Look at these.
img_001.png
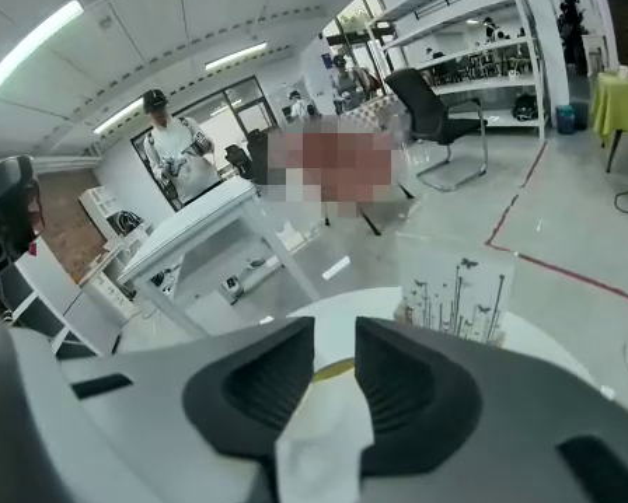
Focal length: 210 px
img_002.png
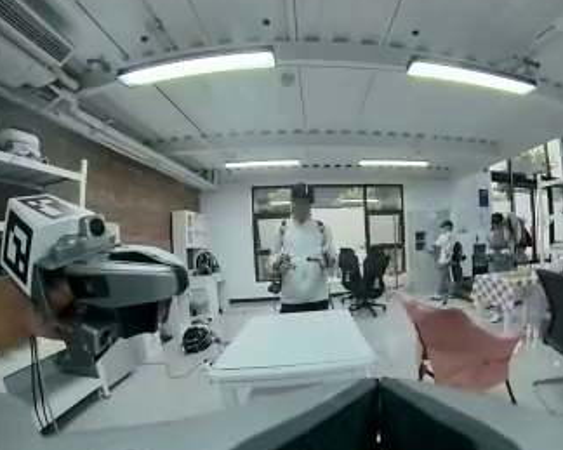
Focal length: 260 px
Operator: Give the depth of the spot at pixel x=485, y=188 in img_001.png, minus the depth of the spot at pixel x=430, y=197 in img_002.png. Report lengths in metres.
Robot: -3.42 meters
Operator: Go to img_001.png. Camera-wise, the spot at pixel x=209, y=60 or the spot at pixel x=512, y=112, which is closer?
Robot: the spot at pixel x=512, y=112
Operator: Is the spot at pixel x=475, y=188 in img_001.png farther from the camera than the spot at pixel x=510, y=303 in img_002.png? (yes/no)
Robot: no
